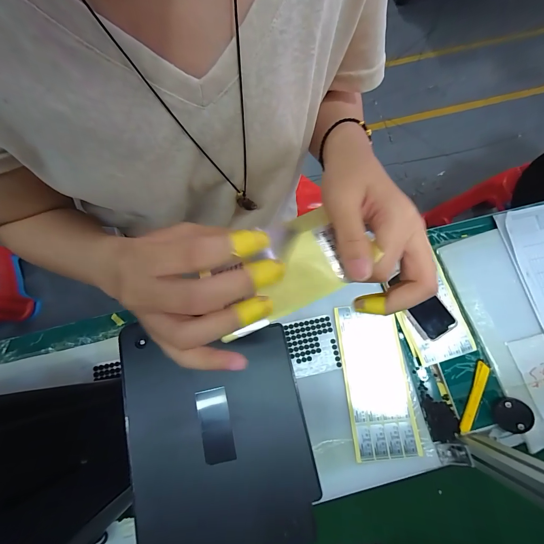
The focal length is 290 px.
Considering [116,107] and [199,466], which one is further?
[199,466]

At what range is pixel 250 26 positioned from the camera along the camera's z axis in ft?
0.614

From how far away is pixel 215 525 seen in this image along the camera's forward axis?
0.716 ft

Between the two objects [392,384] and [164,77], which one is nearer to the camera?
[164,77]

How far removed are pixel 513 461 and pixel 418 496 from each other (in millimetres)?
191

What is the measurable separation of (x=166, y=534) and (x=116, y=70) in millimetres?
322

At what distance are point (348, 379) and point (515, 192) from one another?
924 millimetres

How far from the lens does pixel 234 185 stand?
0.283 meters

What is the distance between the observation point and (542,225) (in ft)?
2.107

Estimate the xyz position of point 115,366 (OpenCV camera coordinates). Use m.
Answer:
(-0.313, 0.190, 0.585)

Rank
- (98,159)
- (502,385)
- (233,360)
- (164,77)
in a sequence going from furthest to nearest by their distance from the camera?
(502,385) > (98,159) > (164,77) > (233,360)

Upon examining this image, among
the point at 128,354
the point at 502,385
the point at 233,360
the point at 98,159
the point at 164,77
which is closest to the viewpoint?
the point at 233,360

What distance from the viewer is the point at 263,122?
0.233m

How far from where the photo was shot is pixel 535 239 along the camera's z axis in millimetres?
634

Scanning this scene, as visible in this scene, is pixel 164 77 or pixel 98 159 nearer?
pixel 164 77

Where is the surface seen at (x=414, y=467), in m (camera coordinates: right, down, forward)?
(0.261, 0.358, 0.536)

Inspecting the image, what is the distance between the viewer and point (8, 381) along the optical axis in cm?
56.7

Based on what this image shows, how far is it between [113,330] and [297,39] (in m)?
0.607

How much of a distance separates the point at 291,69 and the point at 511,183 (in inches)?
44.96

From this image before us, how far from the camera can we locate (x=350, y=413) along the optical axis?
0.551 m

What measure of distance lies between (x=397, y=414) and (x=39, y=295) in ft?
4.927

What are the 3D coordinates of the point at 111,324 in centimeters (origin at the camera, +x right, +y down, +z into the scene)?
(-34.0, 11.1, 62.0)

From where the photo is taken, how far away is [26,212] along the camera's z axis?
0.999ft
